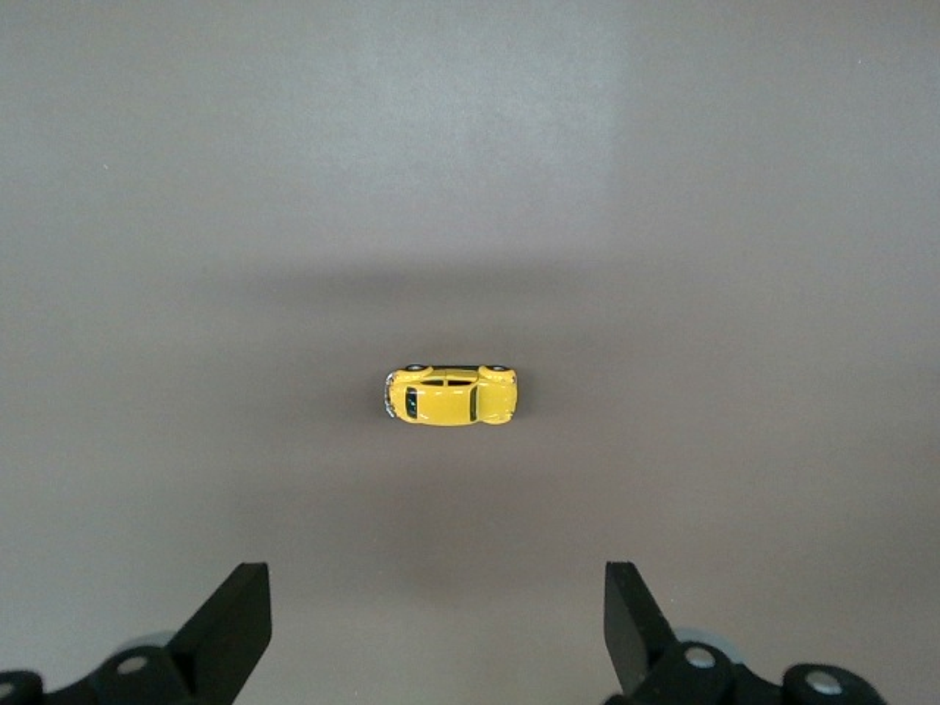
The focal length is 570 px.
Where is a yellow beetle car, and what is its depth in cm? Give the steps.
Pixel: (456, 395)
Opposite edges: (385, 394), (516, 396)
Apparent size = sqrt((516 - 385)**2 + (396 - 394)**2) = 131 px
Physical size ~ 10.6 cm
Distance = focal length * physical size / apparent size = 570 * 10.6 / 131 = 46.1 cm
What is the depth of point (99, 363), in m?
0.465
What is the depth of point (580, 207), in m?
0.446
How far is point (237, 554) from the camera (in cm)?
52.3
